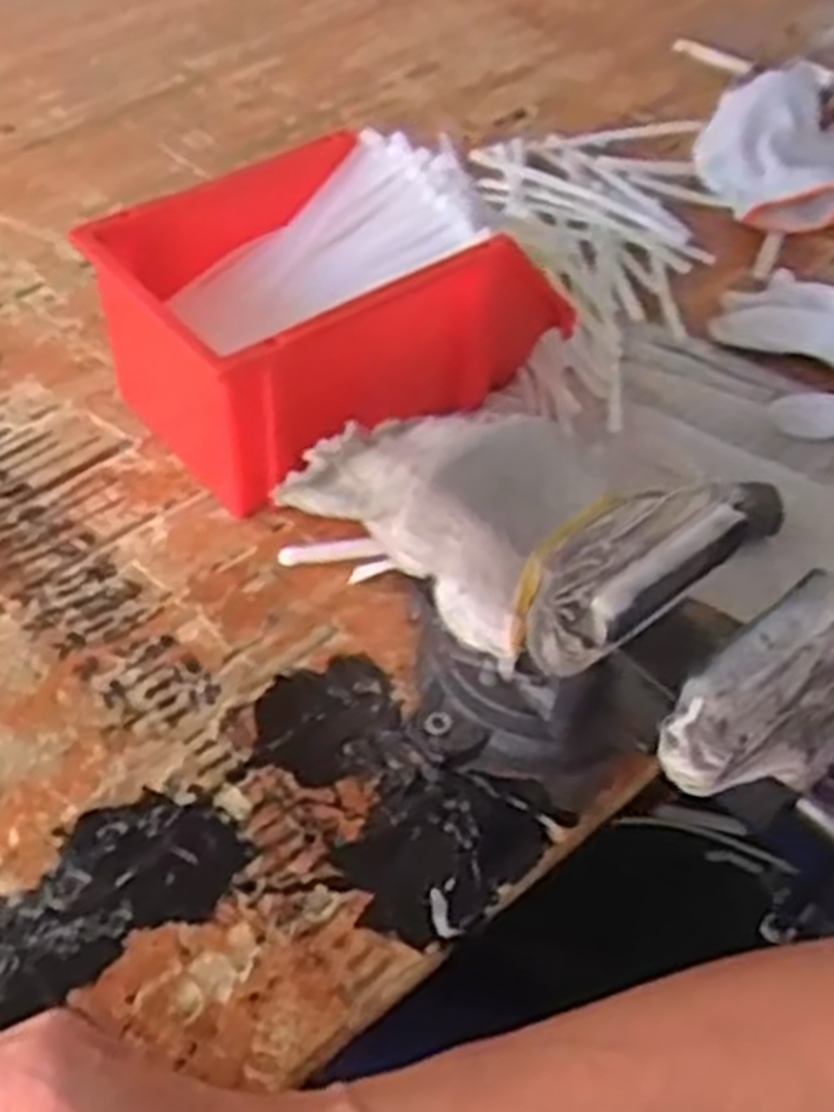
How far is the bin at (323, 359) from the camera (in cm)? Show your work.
Endpoints: (134, 414), (507, 237)
Physical size ≈ 23.8 cm
Size in the image = √((507 − 134)² + (414 − 237)²) = 413 px
Focal length ≈ 1180 px
Distance from the camera = focal length × physical size / size in the image = 1180 × 23.8 / 413 = 68.0 cm
